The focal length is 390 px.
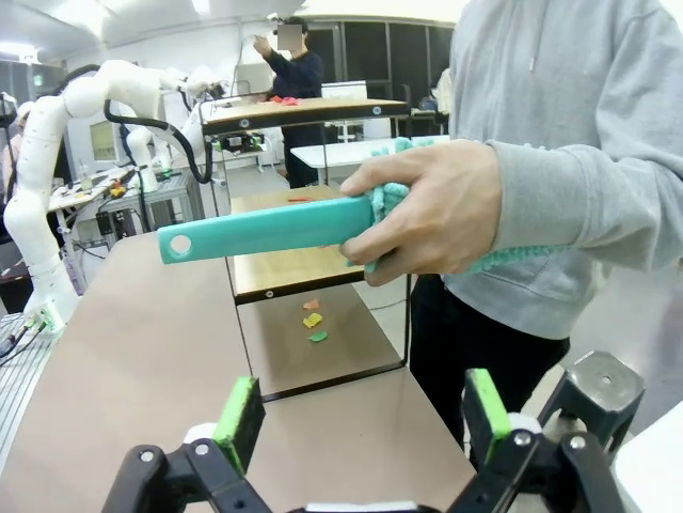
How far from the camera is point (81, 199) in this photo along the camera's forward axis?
206.2 centimetres

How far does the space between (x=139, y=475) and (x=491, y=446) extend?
97mm

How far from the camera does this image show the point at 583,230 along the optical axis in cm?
24.6

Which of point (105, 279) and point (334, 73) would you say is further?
point (334, 73)

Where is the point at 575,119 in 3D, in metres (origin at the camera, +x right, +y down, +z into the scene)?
(0.275, -0.170, 0.367)

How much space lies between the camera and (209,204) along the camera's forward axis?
3.154 meters

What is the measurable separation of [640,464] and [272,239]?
479 mm

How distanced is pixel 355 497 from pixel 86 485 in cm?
32.2

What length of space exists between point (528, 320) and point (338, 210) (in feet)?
1.287

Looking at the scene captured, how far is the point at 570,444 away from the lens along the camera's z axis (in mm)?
84

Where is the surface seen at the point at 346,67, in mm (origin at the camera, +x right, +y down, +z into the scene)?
(99, -2858, 5095)

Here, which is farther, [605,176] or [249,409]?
[605,176]

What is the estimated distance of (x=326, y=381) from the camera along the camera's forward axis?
49.3cm

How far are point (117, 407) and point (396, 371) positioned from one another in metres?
0.401

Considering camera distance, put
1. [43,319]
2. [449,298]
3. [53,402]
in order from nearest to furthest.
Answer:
[53,402] < [449,298] < [43,319]

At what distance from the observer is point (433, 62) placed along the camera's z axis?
5.235 meters

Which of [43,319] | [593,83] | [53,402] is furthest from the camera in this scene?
[43,319]

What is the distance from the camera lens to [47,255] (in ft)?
2.634

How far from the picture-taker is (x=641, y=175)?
0.811ft

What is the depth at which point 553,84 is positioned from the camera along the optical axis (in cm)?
37.5

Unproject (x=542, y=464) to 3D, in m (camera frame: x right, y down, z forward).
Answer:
(0.055, 0.054, 0.085)

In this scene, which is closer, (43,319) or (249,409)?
(249,409)

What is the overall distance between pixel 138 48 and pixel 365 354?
6277 mm
